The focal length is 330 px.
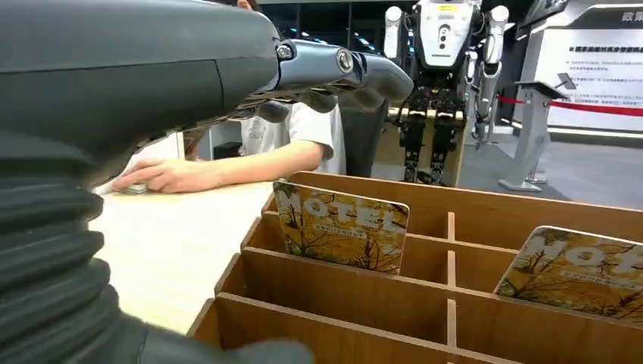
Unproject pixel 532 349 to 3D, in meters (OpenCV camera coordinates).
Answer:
(0.081, 0.063, 0.124)

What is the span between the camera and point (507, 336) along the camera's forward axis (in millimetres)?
125

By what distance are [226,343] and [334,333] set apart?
0.167 feet

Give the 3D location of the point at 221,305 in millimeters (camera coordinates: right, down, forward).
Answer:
(-40, 49, 133)

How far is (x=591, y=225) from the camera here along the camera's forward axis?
151mm

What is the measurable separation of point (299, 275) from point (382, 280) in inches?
1.45

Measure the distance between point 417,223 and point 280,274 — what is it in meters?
0.076

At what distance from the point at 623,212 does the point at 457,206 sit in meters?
0.070

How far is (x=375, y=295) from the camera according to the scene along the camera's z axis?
0.137 metres

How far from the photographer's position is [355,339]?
0.116m

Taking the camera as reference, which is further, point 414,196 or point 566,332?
point 414,196

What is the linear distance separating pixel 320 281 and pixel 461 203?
0.081 meters

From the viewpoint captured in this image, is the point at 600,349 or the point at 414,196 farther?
the point at 414,196

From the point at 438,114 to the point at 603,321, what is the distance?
86.59 inches

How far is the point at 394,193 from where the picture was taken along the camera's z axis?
0.173m

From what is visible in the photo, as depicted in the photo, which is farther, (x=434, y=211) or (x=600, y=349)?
(x=434, y=211)

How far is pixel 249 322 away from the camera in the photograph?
131mm

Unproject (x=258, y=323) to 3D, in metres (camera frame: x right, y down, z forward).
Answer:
(-0.025, 0.055, 0.130)

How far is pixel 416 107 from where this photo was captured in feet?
7.047

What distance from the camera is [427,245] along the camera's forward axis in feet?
0.485

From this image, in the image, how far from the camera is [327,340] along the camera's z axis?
0.396ft
